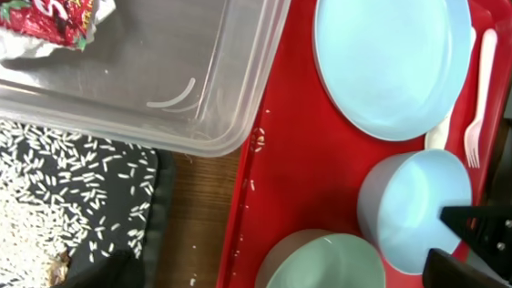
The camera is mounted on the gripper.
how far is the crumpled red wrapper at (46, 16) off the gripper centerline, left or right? 0.126 m to the left to line up with the crumpled red wrapper at (46, 16).
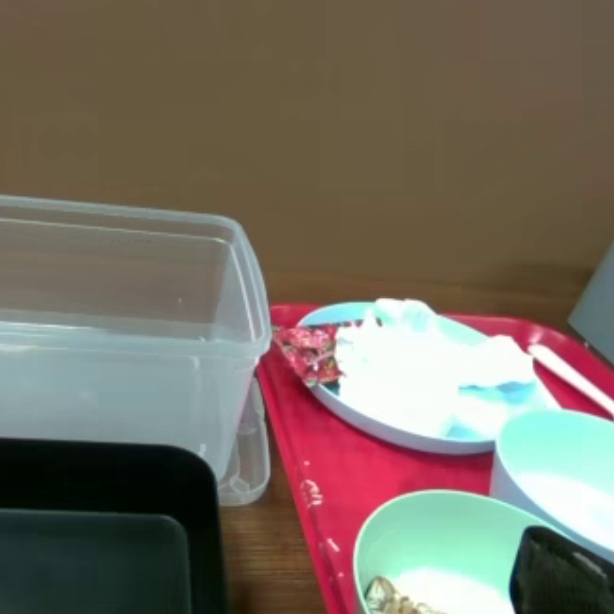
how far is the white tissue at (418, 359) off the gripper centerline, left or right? 0.153 m to the right to line up with the white tissue at (418, 359).
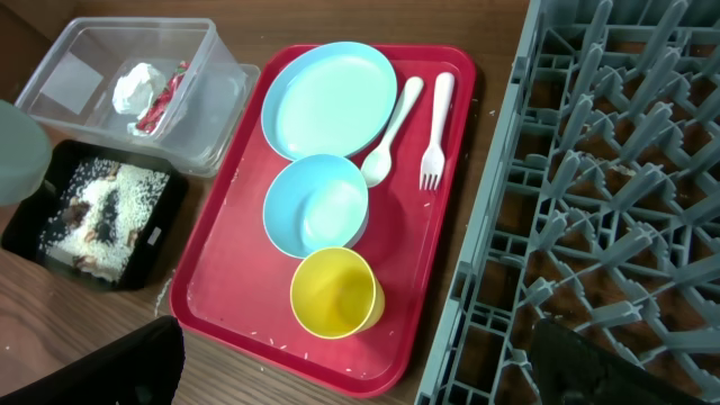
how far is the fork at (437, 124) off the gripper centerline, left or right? 0.090 m to the right to line up with the fork at (437, 124).
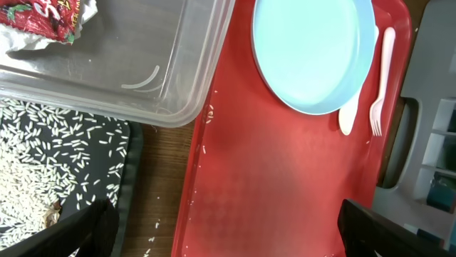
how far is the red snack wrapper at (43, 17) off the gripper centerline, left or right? 0.126 m to the left to line up with the red snack wrapper at (43, 17).
